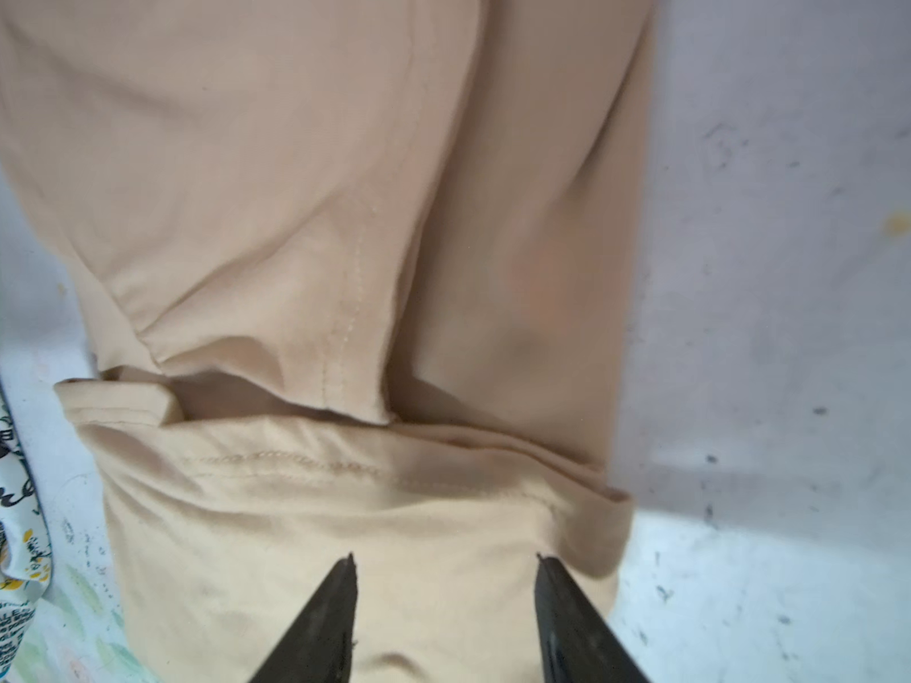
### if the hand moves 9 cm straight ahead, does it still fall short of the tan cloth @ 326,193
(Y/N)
N

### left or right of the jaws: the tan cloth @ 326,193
left

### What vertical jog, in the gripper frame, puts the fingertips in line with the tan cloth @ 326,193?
up: 7.8 cm

